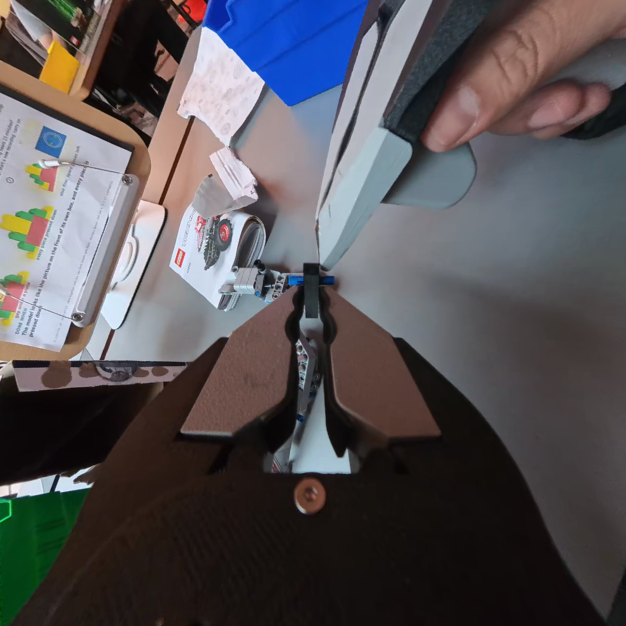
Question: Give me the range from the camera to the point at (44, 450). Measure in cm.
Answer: About 26.8 cm

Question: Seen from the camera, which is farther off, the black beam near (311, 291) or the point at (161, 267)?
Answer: The point at (161, 267)

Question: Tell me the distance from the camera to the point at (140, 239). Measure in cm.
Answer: About 46.5 cm

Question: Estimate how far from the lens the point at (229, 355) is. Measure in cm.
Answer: About 8.7 cm

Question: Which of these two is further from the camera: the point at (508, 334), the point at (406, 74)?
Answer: The point at (508, 334)

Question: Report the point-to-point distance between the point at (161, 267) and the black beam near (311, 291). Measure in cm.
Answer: About 36.2 cm

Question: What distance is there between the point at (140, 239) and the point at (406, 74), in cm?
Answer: About 51.7 cm

